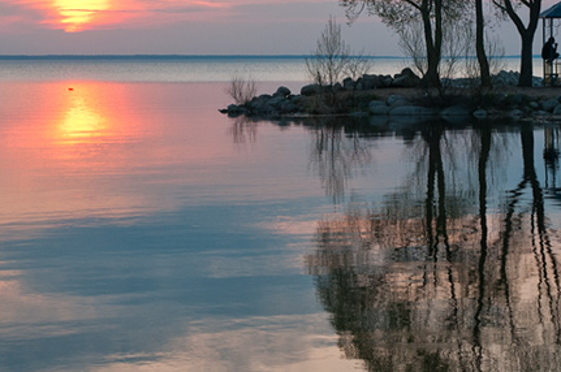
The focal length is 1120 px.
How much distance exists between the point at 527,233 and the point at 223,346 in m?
5.92

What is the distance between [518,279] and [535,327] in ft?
6.17

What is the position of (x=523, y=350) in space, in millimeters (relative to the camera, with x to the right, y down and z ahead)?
(1675, 1132, 7718)

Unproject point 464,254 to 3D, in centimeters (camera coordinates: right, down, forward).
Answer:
(189, 70, 1154)

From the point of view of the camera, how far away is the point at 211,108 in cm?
4982

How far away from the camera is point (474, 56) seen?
4202cm

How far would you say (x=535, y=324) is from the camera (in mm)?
8452

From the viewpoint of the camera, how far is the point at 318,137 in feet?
101

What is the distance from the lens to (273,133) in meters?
32.9

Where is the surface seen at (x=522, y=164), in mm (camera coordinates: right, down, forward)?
(4687, -414, 21565)

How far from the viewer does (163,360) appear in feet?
25.3

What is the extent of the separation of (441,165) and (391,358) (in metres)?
14.3

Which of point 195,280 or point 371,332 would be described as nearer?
point 371,332

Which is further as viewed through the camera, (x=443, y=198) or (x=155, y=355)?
(x=443, y=198)

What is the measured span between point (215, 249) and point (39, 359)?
4387mm

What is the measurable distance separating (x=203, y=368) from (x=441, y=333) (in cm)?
184

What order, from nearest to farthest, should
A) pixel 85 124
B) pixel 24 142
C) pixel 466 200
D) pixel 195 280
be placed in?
pixel 195 280
pixel 466 200
pixel 24 142
pixel 85 124

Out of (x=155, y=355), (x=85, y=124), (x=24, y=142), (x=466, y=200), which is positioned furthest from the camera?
(x=85, y=124)

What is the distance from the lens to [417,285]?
1001cm

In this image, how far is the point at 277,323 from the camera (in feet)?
28.5

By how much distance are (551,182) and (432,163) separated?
4.27 meters

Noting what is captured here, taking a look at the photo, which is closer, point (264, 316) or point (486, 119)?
point (264, 316)

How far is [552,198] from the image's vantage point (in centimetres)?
1617
